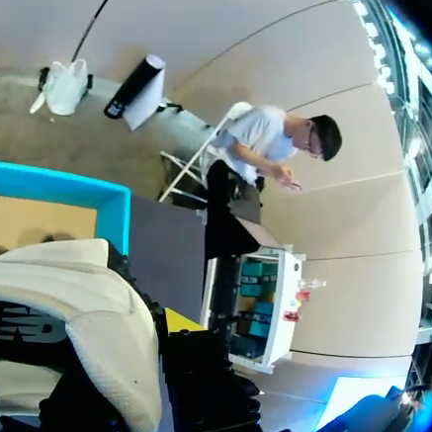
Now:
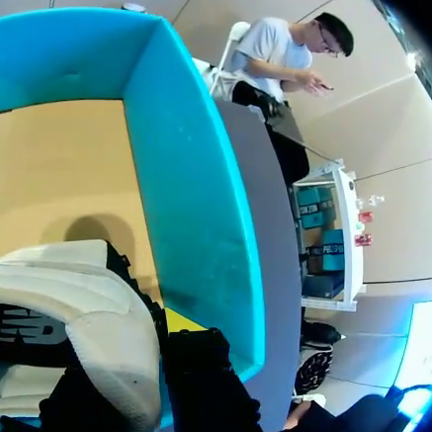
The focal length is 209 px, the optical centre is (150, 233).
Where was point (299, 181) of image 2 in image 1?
[249, 253]
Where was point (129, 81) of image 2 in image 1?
[103, 205]
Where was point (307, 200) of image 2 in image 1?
[250, 272]
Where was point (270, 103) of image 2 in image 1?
[237, 186]
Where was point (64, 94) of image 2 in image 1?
[62, 200]
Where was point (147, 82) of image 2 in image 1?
[109, 223]
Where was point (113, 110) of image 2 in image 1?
[90, 216]
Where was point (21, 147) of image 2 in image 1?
[31, 230]
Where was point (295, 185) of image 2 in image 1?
[245, 256]
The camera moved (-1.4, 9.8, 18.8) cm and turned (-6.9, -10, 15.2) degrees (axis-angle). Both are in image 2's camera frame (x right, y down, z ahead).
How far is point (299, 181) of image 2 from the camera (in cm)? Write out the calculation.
Same point in image 1: (249, 253)
Lens distortion: too large to triangulate
Depth by eye ≈ 100.0 cm
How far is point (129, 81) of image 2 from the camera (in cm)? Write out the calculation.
Same point in image 1: (103, 205)
Lens distortion: too large to triangulate
Depth by eye ≈ 19.8 cm
